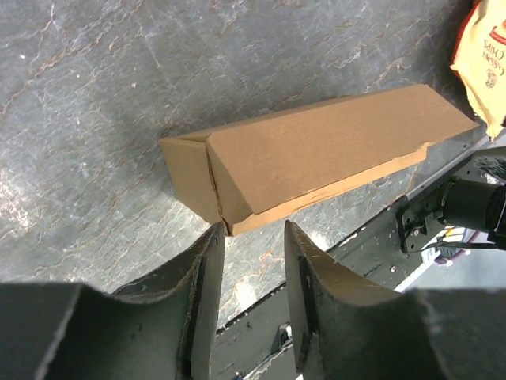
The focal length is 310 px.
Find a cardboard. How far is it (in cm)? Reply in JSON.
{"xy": [247, 173], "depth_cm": 14.6}
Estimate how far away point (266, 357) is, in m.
0.316
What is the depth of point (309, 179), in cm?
15.1
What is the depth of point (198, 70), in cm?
23.6
